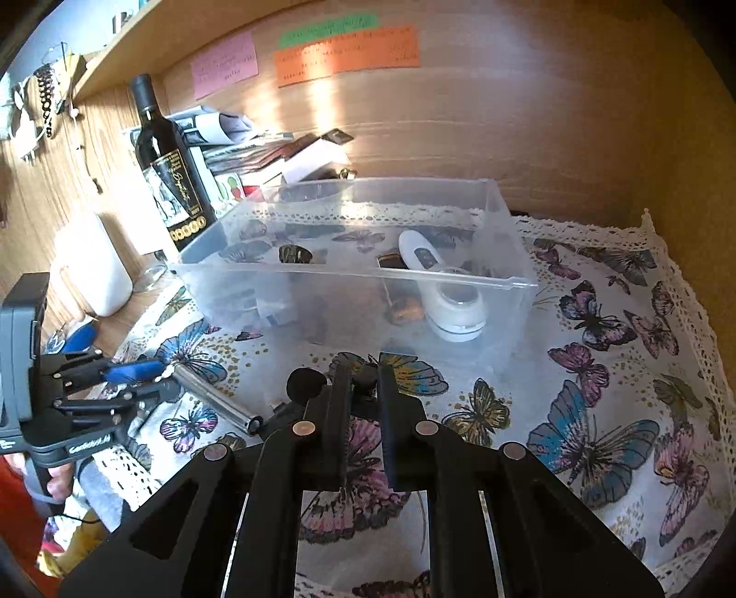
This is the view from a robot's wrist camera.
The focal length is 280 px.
How far back from the spot at (418, 546) is the spot at (462, 129) along the optical axis in meters? Answer in JSON.
Answer:
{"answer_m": 0.203}
Say whether the spot at (451, 156) is located less than 0.2 metres from the camera that shot this. Answer in JSON.
Answer:
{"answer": false}
Which one is less deep in the scene, the spot at (409, 324) or the spot at (140, 267)? Answer in JSON.
Answer:
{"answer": "spot at (409, 324)"}
I'd like the distance from the camera to the spot at (191, 163). I need it in meters. Answer in JSON.
Answer:
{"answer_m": 0.287}
From where this photo was taken, how far away is the spot at (470, 158) in meters? Answer in JSON.
Answer:
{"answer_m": 0.326}
What is the true 3D distance from the spot at (462, 129) to the spot at (191, 163) in meters? Answer in JSON.
Answer:
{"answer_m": 0.357}
